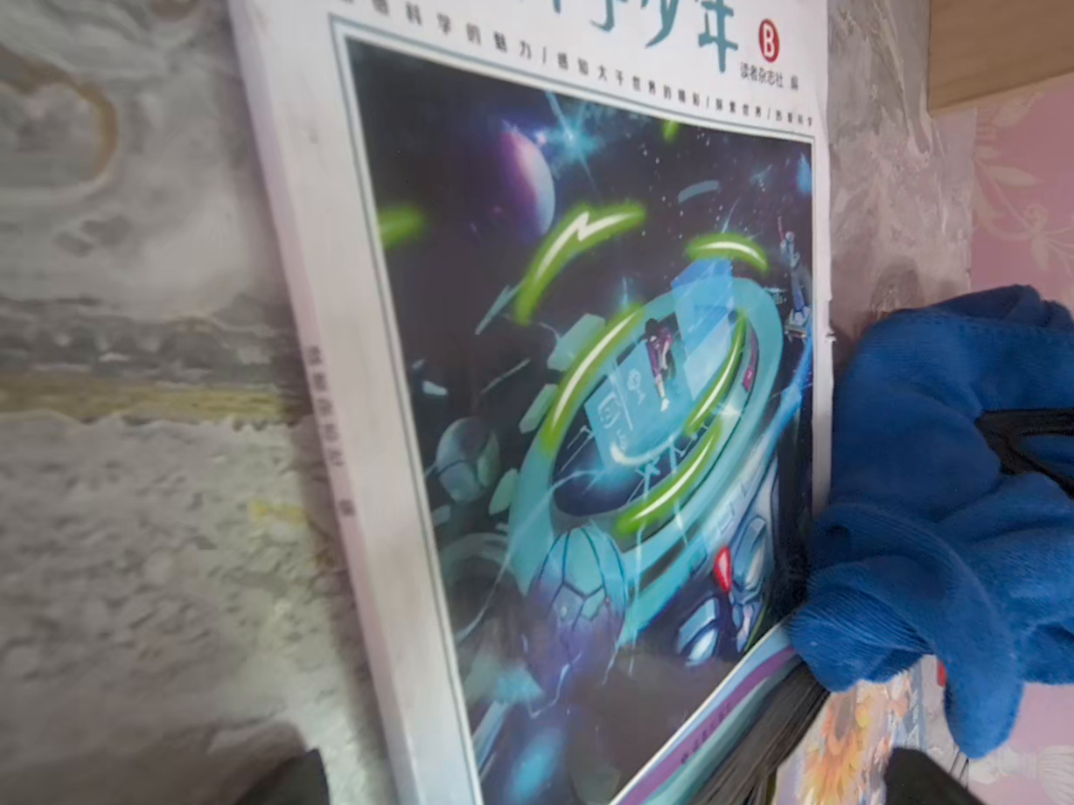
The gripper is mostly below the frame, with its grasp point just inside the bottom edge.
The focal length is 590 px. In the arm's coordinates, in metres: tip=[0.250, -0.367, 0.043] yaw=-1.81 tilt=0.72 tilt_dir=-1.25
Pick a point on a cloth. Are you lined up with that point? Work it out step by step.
Cloth: pixel (963, 565)
Where the gripper would land, going straight down: (516, 701)
Offset right in the image ≈ 0.153 m
Offset up in the image ≈ 0.003 m
Image right, in the arm's axes = (cos(yaw), sin(yaw)) = (cos(-1.81), sin(-1.81)) = (-0.237, -0.972)
Image up, in the arm's axes = (-sin(yaw), cos(yaw)) = (0.972, -0.237)
Move = offset right · image right + offset up · image up = 0.153 · (-0.237, -0.972) + 0.003 · (0.972, -0.237) = (-0.033, -0.149) m
New position = tip + move = (0.250, -0.367) + (-0.033, -0.149) = (0.217, -0.516) m
Length of the move = √((-0.033)² + (-0.149)²) = 0.153 m
Lined up (within 0.02 m)? 0.153 ≥ 0.02, so no
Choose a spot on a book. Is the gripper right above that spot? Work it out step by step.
Book: pixel (537, 114)
Where the gripper would land, going straight down: (516, 701)
Offset right in the image ≈ 0.009 m
Offset up in the image ≈ 0.108 m
Image right, in the arm's axes = (cos(yaw), sin(yaw)) = (cos(-1.81), sin(-1.81)) = (-0.237, -0.972)
Image up, in the arm's axes = (-sin(yaw), cos(yaw)) = (0.972, -0.237)
Move = offset right · image right + offset up · image up = 0.009 · (-0.237, -0.972) + 0.108 · (0.972, -0.237) = (0.103, -0.034) m
New position = tip + move = (0.250, -0.367) + (0.103, -0.034) = (0.353, -0.401) m
Length of the move = √(0.103² + (-0.034)²) = 0.108 m
Lined up (within 0.02 m)? 0.108 ≥ 0.02, so no
